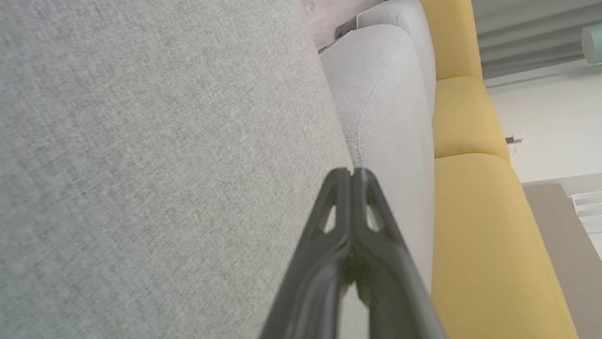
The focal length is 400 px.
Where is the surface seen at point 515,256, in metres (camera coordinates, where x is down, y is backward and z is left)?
(0.243, -1.060, -0.593)

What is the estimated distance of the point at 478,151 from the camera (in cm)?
168.2

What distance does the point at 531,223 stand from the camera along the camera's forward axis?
1212 millimetres

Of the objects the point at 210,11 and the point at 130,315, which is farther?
the point at 210,11

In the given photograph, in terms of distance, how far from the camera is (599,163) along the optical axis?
1.78m

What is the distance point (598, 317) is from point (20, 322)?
1477 mm

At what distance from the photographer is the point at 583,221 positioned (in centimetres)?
177.3

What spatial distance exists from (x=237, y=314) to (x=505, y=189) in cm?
140.8

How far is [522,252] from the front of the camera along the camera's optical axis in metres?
1.07

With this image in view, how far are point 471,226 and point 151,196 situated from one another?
1231mm

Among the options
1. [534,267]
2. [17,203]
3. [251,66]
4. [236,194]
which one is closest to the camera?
[17,203]

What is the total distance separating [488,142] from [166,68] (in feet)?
5.79

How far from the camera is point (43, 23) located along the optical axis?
13.1 centimetres

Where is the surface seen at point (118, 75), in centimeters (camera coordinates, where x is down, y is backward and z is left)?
(-3.5, -15.4, 6.7)

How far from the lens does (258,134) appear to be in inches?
9.23

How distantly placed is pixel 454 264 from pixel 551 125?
170.4 cm

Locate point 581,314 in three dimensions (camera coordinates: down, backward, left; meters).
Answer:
(0.457, -1.165, -0.873)

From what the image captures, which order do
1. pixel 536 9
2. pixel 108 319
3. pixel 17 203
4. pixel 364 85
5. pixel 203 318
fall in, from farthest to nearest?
pixel 536 9 > pixel 364 85 > pixel 203 318 > pixel 108 319 > pixel 17 203

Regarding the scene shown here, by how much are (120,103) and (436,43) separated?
278.0 centimetres

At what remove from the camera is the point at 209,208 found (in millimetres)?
188

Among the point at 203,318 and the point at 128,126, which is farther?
the point at 203,318

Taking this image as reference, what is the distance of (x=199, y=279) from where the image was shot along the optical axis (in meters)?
0.18

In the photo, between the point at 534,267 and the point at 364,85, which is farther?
the point at 534,267
